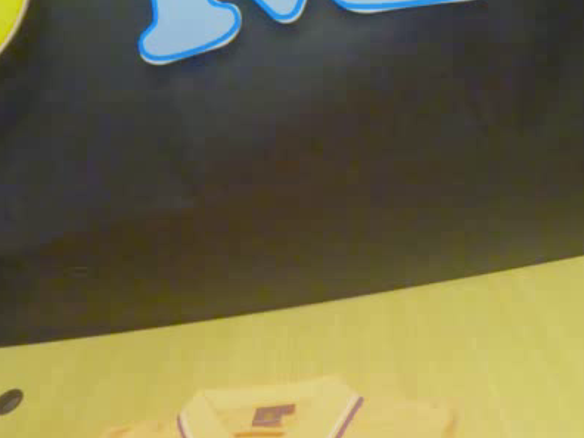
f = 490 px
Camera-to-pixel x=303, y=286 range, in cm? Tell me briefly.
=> The camera is 56.7cm from pixel x=303, y=286.
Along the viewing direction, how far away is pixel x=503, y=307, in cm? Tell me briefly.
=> 47.9cm.
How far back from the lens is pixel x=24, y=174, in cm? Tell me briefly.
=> It's roughly 52.4cm from the lens.
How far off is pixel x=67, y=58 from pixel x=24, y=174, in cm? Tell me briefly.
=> Somewhere around 17.2cm.
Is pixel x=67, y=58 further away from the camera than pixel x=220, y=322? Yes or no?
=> No
